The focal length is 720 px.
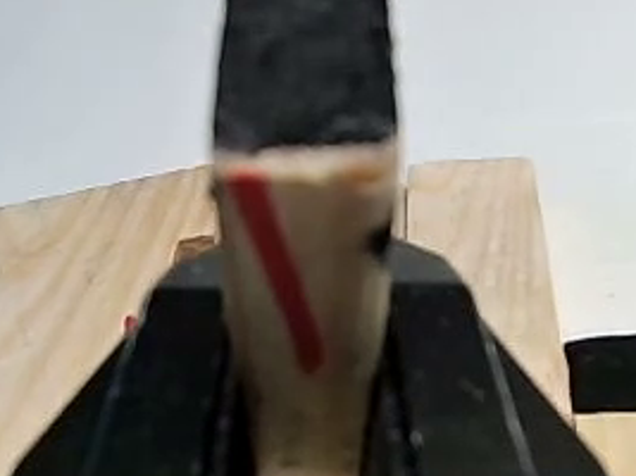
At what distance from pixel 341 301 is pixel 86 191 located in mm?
212

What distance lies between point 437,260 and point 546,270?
0.341 ft

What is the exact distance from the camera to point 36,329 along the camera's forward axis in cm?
22.0

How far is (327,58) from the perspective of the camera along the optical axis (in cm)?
5.7

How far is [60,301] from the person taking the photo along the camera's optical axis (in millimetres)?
224

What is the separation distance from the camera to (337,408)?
71 millimetres

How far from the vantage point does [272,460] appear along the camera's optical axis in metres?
0.077

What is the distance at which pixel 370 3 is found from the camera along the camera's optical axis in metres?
0.060

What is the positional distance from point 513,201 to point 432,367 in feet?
0.441

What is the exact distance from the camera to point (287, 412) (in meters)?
0.071

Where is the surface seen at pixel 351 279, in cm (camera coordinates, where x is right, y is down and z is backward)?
(0.3, 0.3, -6.1)

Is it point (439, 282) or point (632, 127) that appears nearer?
point (439, 282)

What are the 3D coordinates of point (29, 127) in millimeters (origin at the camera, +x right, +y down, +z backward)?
(-146, -56, -362)

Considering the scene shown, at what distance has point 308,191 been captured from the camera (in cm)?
5.5

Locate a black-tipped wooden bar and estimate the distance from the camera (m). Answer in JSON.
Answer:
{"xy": [306, 203], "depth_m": 0.056}

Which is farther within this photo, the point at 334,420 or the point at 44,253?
the point at 44,253

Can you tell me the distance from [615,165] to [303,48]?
0.597ft

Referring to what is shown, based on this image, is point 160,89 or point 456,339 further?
point 160,89
